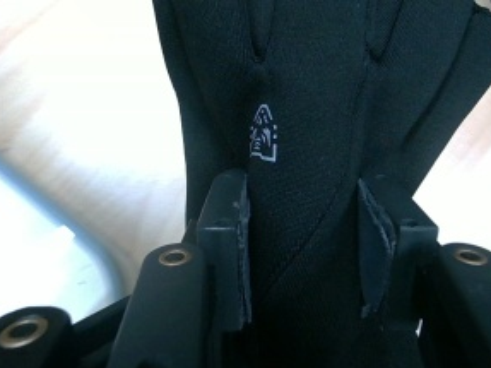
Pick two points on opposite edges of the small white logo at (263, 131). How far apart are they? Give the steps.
Actual span ≈ 1.3 cm
Edges: (263, 105), (263, 160)
Span in pixels = 160 - 105 = 55 px
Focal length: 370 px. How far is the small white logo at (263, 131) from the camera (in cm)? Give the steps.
Depth = focal length × actual span / span in pixels = 370 × 1.3 / 55 = 8.7 cm
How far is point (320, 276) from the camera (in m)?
0.098
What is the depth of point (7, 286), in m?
0.245
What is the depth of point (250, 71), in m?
0.090
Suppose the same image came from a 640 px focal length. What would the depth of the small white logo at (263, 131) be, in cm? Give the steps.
Depth = focal length × actual span / span in pixels = 640 × 1.3 / 55 = 15.1 cm
